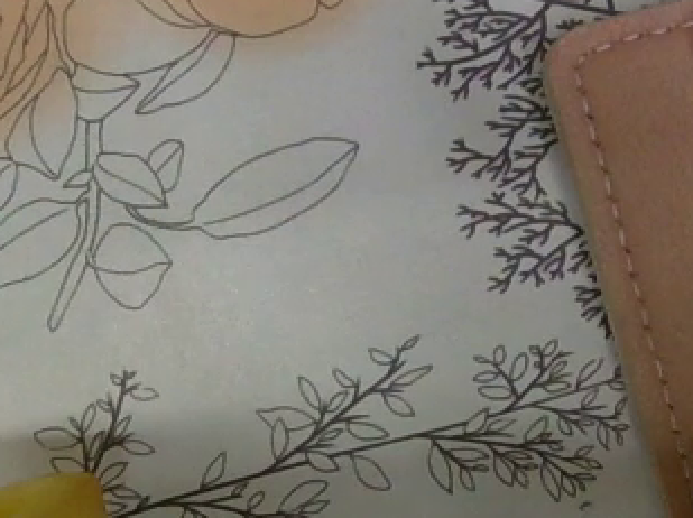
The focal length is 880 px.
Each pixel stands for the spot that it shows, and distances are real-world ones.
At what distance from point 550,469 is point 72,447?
0.180ft

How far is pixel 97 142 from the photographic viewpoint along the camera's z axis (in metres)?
0.102

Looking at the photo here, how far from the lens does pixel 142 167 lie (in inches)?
4.01

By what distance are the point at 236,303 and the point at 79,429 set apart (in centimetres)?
2.4

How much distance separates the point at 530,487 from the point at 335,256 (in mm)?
34

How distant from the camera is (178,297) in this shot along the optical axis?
4.03 inches

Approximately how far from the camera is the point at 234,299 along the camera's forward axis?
102 mm

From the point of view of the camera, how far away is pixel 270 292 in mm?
101

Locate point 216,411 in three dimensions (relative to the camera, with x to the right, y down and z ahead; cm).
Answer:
(-1.5, 1.7, 10.3)

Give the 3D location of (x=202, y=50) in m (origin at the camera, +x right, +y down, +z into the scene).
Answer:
(-0.017, -0.024, 0.100)

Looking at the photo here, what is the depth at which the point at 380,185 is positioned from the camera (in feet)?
0.325

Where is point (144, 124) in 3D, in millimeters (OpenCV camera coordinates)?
(-23, -16, 101)

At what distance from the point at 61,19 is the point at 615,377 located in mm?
76

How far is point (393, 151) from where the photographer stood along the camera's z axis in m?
0.099

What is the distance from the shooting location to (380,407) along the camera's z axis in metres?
0.101

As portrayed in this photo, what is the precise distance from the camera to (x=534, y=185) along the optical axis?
9.7cm
